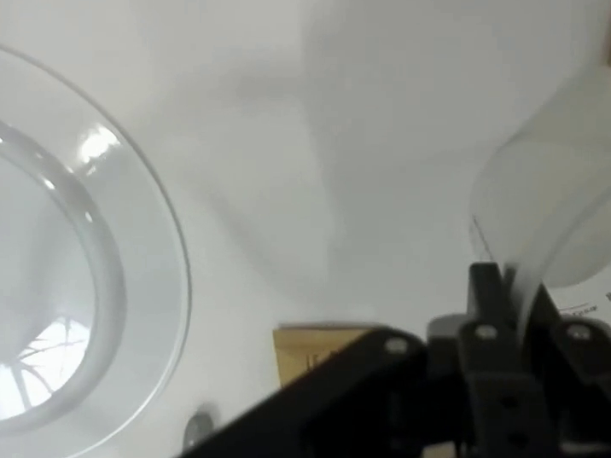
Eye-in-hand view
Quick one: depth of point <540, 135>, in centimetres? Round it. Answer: Around 23 cm.
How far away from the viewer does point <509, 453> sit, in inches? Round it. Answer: Around 3 in.
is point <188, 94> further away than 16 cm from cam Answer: Yep.
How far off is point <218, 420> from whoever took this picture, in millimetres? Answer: Around 275 mm.
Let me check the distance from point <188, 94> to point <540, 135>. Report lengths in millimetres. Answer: Around 131 mm.
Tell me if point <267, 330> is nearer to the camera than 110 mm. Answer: Nope.
